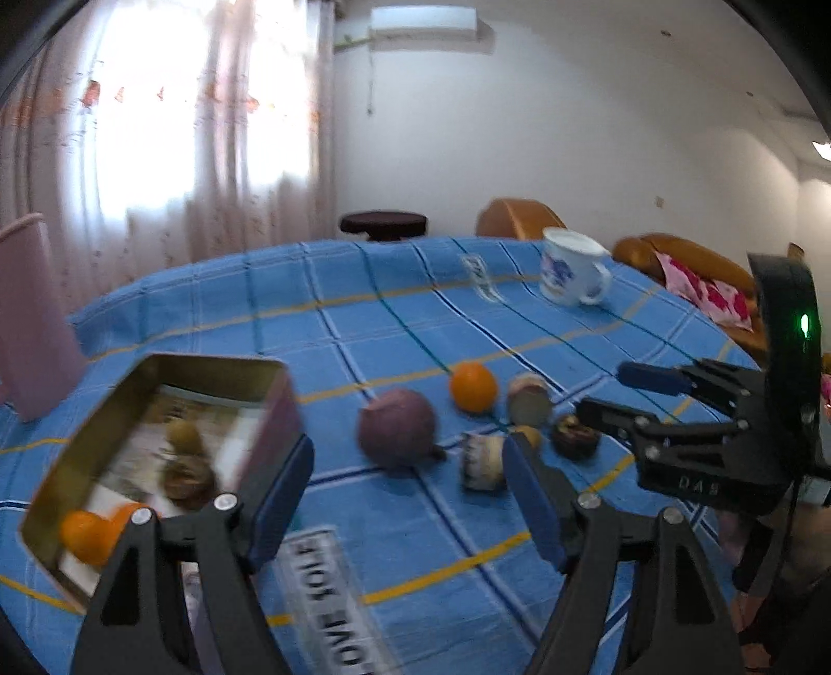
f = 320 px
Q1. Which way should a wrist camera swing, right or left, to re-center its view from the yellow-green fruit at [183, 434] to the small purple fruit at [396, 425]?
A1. Right

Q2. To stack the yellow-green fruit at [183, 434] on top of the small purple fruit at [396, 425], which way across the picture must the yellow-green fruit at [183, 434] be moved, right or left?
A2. Right

